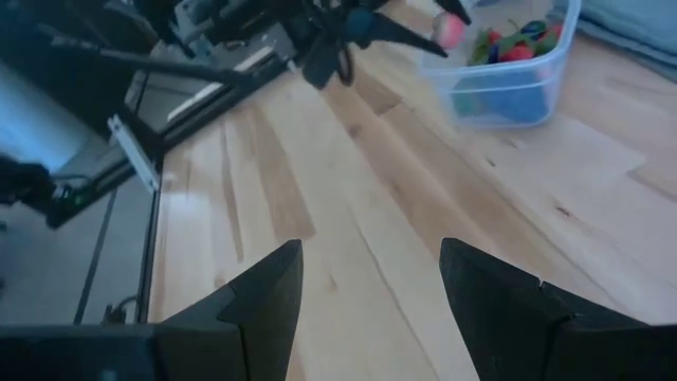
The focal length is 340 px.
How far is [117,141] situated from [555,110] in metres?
0.673

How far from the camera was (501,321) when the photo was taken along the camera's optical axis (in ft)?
0.239

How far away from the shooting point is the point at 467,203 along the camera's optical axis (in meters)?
0.305

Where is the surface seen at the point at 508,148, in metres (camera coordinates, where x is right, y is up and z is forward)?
(0.157, 0.041, 0.320)

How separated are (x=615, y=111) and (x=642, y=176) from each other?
0.072m

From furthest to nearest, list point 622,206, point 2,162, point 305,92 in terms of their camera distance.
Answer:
point 2,162, point 305,92, point 622,206

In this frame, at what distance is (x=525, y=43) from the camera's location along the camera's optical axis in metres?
0.318

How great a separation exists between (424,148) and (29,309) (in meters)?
2.927

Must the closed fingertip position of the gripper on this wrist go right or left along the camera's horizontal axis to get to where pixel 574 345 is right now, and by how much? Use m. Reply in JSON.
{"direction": "right", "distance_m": 0.026}

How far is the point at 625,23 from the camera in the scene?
1.059 feet

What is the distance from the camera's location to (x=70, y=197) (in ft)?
2.258

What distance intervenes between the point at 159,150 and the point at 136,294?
32.7 centimetres

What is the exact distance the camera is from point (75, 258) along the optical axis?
2360mm

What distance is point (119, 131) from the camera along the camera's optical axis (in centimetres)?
60.0

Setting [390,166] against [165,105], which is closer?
[390,166]

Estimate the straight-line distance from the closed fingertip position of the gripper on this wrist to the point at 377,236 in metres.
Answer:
0.222

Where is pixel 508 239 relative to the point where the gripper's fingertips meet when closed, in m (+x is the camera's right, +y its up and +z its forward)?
(0.121, -0.019, 0.160)

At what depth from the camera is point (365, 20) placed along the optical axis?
25.4 cm

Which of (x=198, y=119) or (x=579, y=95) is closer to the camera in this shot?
(x=579, y=95)

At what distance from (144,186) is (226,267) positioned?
1.114ft

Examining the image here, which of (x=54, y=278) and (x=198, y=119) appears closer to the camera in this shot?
(x=198, y=119)

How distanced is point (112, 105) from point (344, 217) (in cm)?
49.6

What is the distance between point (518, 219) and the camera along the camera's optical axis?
27.5cm

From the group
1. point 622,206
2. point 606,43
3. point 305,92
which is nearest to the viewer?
point 622,206

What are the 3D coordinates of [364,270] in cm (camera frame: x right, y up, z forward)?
(2.1, -7.0, 31.2)

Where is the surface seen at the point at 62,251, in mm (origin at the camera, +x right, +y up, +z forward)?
(-2060, -436, 2527)

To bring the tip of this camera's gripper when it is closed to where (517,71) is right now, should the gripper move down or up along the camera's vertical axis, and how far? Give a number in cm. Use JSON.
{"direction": "up", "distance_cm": 11.0}
